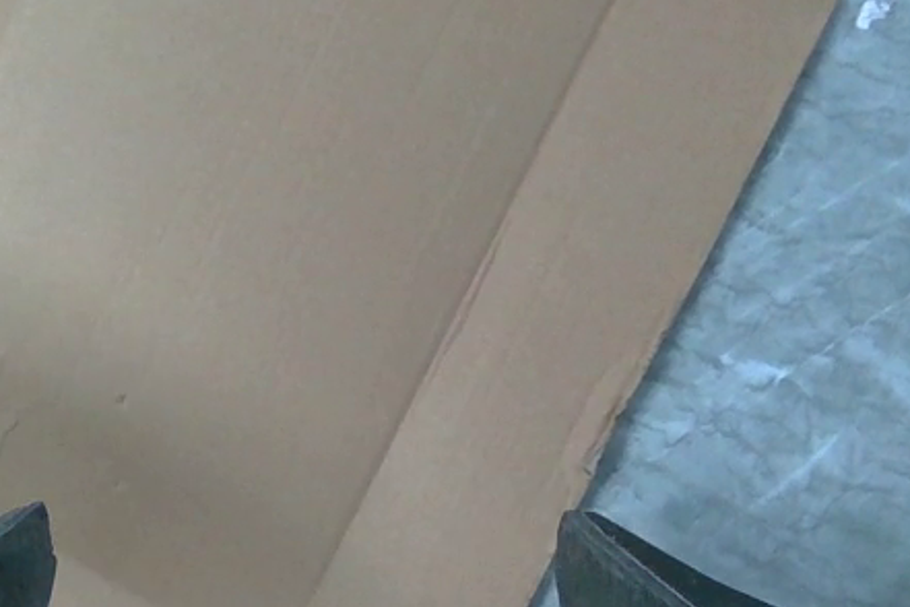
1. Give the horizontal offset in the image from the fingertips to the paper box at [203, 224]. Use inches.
Roughly 1.5 inches to the left.
